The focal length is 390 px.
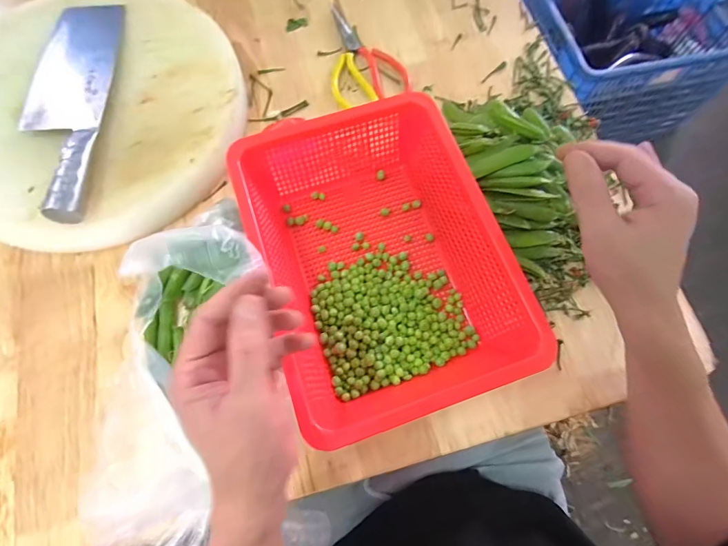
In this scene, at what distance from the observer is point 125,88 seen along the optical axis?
1.508 ft

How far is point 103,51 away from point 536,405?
0.651m

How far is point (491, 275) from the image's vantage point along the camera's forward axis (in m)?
0.368

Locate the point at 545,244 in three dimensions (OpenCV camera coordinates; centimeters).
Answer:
(19.6, -3.1, 41.7)

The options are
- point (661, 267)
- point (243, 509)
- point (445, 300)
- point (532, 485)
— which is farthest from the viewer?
point (532, 485)

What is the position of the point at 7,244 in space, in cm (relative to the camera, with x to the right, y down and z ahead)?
(-39.6, -3.2, 42.8)

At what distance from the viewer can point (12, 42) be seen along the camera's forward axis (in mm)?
493

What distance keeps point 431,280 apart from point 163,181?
1.034 ft

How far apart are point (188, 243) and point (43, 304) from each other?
208 mm

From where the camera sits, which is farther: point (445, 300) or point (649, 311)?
point (445, 300)

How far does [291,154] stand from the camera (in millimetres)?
416

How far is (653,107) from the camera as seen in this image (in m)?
1.251

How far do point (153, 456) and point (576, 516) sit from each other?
1.106 m

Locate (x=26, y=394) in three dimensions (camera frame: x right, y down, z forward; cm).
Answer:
(-33.7, 12.1, 38.4)

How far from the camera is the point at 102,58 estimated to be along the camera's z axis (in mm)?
475

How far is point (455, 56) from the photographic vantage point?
53.7 cm

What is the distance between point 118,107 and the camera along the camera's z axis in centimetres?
44.7

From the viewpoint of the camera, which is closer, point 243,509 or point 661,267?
point 243,509

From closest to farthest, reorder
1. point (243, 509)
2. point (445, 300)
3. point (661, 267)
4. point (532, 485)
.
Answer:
point (243, 509) → point (661, 267) → point (445, 300) → point (532, 485)

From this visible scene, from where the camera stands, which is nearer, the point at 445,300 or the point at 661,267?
the point at 661,267

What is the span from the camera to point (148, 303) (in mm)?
400

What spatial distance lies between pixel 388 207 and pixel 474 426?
0.824ft

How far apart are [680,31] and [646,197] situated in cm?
168.2
